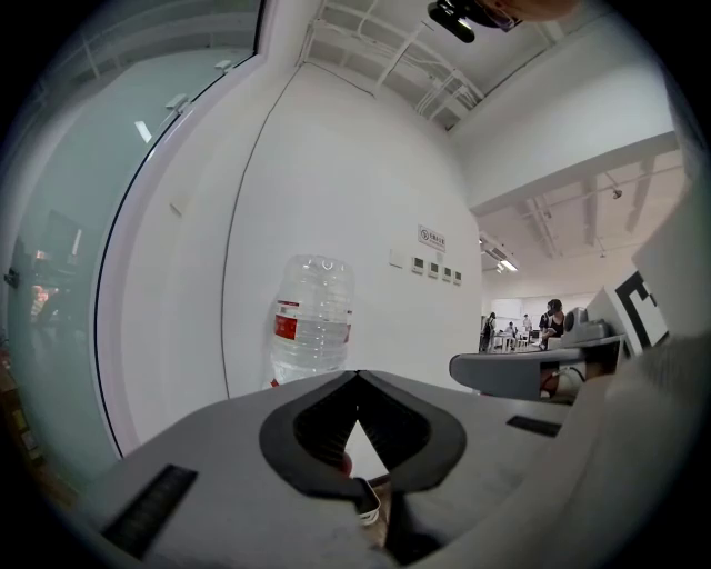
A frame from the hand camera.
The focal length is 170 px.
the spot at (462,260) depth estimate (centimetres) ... 119.6
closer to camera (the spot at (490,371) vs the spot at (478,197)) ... spot at (490,371)
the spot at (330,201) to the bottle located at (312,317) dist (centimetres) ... 58.8
